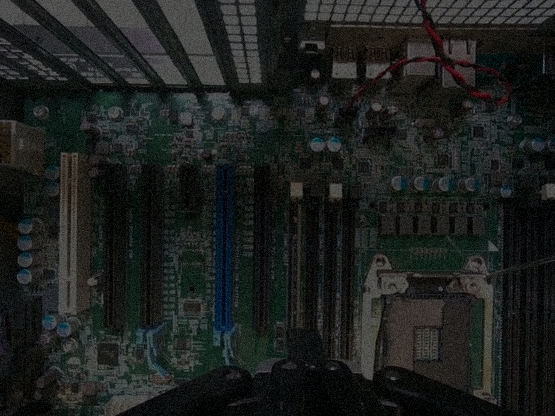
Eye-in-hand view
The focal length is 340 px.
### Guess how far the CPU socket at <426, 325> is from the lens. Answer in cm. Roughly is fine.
The depth is 19 cm.

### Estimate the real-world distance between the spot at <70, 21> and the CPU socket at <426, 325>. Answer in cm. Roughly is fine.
Roughly 22 cm in a straight line.

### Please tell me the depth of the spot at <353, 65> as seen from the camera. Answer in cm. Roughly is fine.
It's 18 cm away.

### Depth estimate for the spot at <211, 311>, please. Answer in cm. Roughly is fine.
19 cm from the camera.

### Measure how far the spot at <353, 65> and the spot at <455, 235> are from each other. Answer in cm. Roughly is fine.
I get 11 cm.

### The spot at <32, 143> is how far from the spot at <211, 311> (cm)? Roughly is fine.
Around 13 cm, point to point.

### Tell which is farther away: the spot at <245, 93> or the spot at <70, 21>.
That's the spot at <245, 93>.

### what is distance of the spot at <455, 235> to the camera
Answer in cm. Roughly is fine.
The depth is 20 cm.

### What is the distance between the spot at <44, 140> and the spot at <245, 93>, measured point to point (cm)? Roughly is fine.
approx 12 cm

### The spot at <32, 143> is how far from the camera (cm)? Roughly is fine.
Roughly 18 cm.

